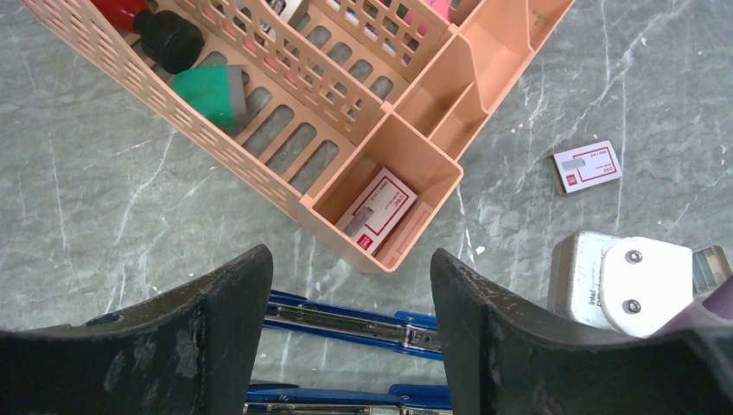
- Which side would I find the white-and-red box at (378, 209) on relative to my fingers, left or right?
a: right
b: left
- a
- Distance from the jaw tips to the orange organiser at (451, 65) along the approach axis?
a: 15.1 inches
b: 31.4 inches
c: 7.3 inches
- c
- Tell me whether the jaws would still fall short of the white-and-red box at (378, 209) once pushed 2.2 inches along their axis.
a: No
b: Yes
- b
- Test item: indicate whether the orange organiser is located left or right of the gripper.
a: right
b: left
- a
